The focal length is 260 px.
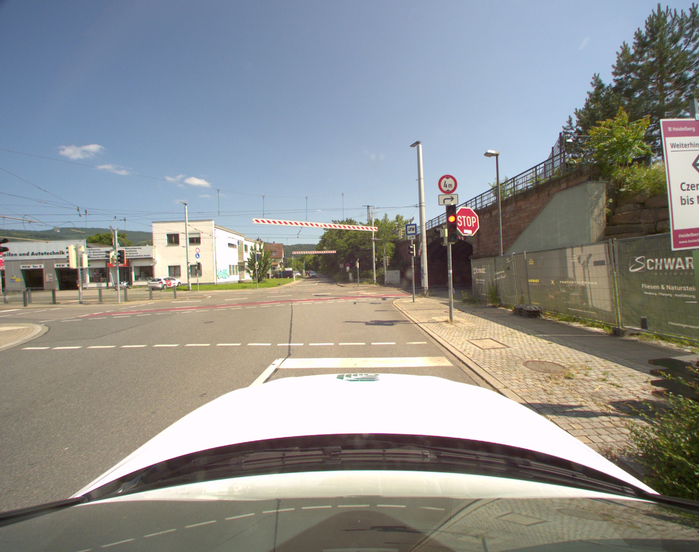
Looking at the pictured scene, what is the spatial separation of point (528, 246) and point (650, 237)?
514 centimetres

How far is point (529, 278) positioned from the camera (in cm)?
821

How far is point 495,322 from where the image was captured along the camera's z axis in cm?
745

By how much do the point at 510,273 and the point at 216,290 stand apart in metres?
28.5

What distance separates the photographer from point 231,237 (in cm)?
4077

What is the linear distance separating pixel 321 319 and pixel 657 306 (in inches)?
314

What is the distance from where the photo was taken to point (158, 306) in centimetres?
1413

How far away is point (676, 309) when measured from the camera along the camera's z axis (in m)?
4.43

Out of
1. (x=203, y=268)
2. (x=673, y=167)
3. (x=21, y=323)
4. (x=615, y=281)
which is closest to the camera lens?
(x=673, y=167)

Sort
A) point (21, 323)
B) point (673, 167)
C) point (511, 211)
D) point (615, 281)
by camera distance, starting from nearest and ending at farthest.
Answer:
point (673, 167) → point (615, 281) → point (21, 323) → point (511, 211)

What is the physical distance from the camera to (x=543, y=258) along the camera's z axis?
7490 millimetres

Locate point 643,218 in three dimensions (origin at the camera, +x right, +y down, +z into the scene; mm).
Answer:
(10626, -2017, 9613)

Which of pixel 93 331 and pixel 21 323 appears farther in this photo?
pixel 21 323

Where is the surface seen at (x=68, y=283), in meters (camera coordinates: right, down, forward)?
(-47.27, 1.40, 43.22)

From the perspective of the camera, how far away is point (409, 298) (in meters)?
16.2

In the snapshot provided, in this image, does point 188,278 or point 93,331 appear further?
point 188,278

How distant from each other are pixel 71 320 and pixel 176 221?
29.6 meters

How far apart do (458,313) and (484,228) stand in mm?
11010

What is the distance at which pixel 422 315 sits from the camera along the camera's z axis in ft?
31.2

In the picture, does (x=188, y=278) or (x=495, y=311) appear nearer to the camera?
(x=495, y=311)

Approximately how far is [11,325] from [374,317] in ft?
40.8

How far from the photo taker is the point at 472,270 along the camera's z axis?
12423mm

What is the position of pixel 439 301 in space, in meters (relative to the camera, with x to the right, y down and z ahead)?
(4.35, 1.36, 13.27)
